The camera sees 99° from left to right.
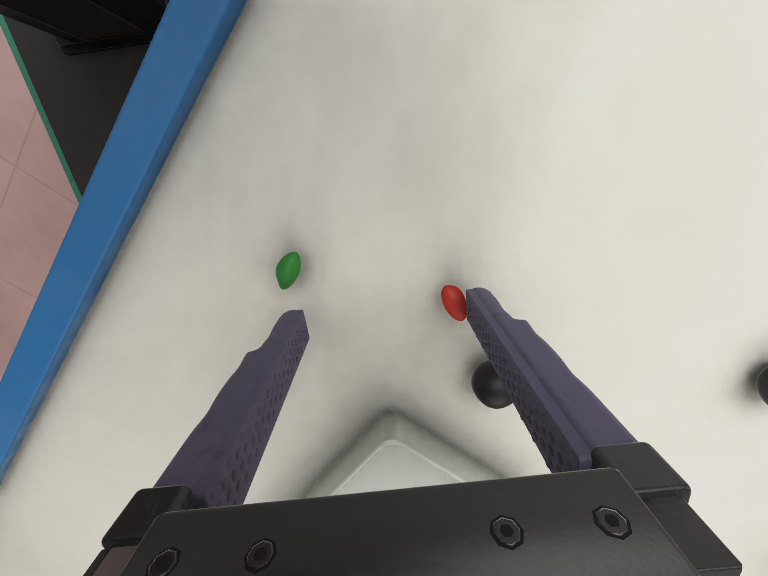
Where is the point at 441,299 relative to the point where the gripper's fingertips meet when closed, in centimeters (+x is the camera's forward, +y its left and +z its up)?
(2.1, -3.2, 0.7)

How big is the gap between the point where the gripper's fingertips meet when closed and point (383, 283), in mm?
24

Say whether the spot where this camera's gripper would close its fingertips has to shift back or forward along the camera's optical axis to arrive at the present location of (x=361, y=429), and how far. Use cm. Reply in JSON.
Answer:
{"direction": "forward", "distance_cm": 5.4}

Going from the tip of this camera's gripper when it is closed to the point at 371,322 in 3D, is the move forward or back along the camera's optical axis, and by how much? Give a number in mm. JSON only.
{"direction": "forward", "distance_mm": 26}

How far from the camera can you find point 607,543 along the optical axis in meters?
0.046

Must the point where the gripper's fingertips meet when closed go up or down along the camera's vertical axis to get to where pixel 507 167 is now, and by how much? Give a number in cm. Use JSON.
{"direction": "up", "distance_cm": 7.3}

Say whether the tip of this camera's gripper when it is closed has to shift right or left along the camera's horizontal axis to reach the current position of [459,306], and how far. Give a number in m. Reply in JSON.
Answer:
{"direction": "right", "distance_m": 0.038}

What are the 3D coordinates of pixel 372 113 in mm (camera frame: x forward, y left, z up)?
(155, 5, 82)

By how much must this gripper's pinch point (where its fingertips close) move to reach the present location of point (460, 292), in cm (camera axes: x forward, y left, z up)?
(0.4, -3.9, 1.1)

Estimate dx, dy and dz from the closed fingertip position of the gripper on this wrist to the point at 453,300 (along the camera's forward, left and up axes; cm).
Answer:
(0.2, -3.5, 0.7)

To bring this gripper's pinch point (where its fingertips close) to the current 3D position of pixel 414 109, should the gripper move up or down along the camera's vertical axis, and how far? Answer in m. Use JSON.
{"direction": "up", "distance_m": 0.097}

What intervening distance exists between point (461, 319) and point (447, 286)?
0.064 feet

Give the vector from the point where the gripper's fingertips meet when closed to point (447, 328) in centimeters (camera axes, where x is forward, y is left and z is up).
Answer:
(2.8, -3.7, -1.1)

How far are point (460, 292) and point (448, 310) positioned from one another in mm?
11

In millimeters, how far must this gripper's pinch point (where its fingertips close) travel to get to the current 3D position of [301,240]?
60

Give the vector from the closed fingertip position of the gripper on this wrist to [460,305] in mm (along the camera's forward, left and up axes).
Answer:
(3, -39, 4)

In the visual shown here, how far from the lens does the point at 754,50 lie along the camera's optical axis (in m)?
0.148

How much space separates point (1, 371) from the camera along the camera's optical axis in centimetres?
106.9

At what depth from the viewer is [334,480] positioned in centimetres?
21.0
